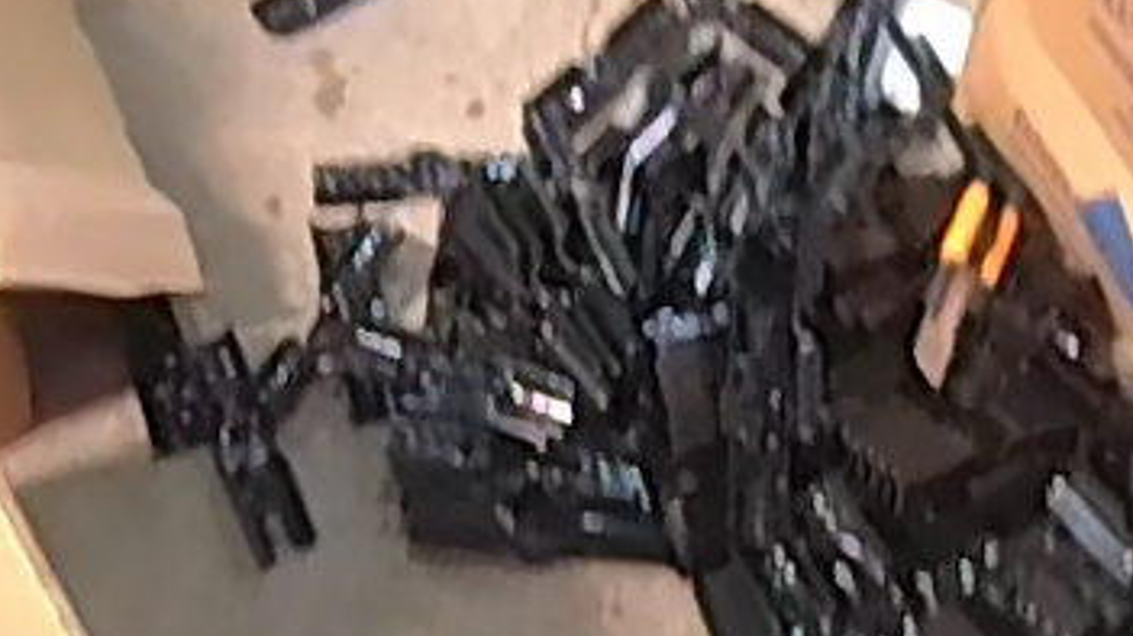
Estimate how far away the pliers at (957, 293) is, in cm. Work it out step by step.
Edge pixels: (1006, 199), (929, 387)
Actual span across the line of sight ≈ 10.6 cm
Span in pixels = √((1006 - 929)² + (387 - 199)²) = 203 px
Focal length ≈ 1860 px
Depth = focal length × actual span / span in pixels = 1860 × 10.6 / 203 = 97.1 cm
